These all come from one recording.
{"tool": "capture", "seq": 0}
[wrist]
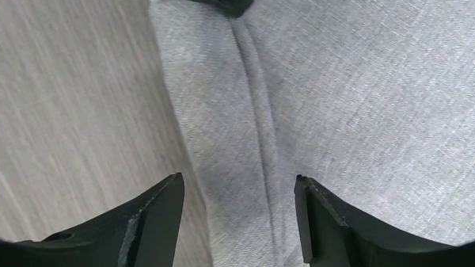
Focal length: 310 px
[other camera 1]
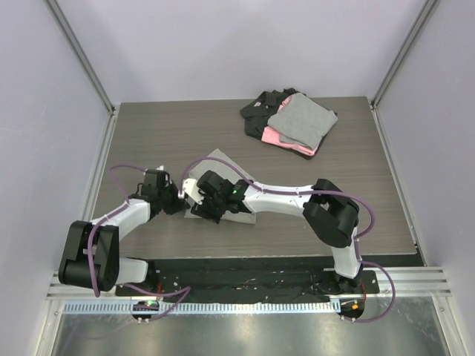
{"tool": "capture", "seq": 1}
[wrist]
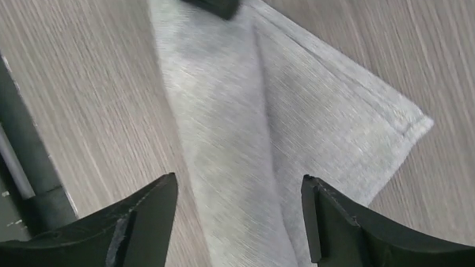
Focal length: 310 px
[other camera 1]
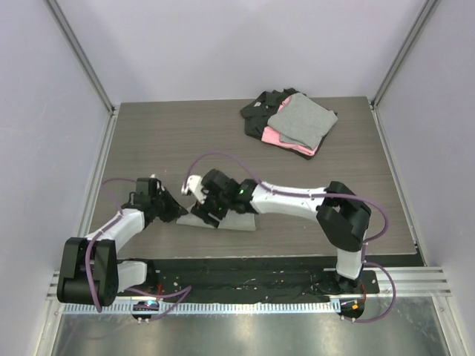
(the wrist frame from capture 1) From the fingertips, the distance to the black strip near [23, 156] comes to 17 cm.
